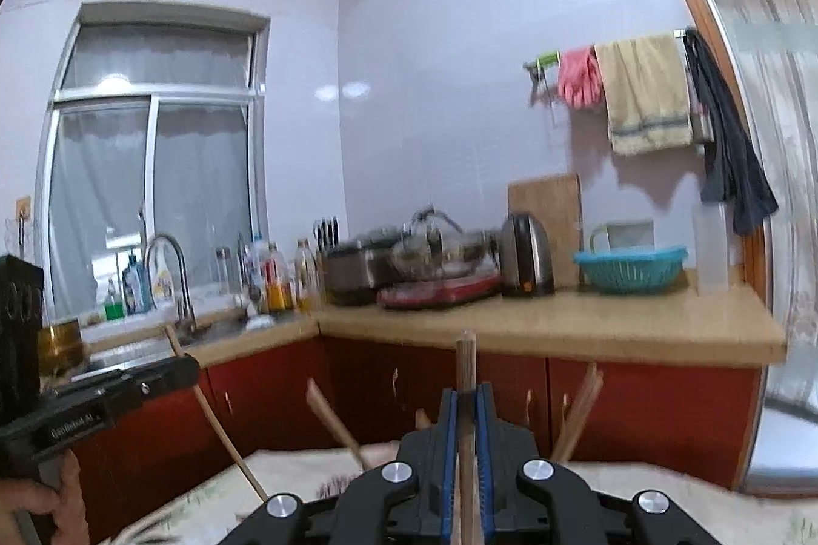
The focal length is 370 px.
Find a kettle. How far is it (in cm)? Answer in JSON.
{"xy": [523, 244], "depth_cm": 92.5}
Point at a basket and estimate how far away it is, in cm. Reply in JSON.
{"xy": [631, 271], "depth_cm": 78.7}
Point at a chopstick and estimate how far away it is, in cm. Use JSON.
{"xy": [577, 418], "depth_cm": 28.6}
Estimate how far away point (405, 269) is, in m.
1.05
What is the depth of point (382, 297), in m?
1.03
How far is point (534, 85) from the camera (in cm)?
108.4
